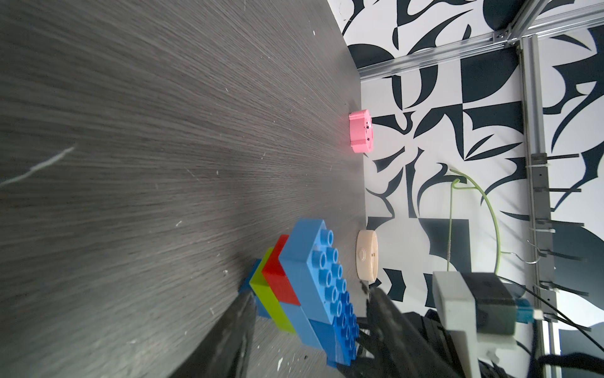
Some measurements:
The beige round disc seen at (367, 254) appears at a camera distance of 21.1 inches.
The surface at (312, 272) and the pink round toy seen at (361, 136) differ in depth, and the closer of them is the surface at (312, 272).
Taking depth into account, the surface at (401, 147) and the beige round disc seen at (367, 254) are 14.5 inches apart.
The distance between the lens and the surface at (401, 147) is 27.9 inches.
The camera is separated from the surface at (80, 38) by 3.6 inches.
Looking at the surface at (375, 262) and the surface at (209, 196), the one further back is the surface at (375, 262).
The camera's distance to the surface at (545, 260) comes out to 20.9 inches.
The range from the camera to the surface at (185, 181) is 5.3 inches.
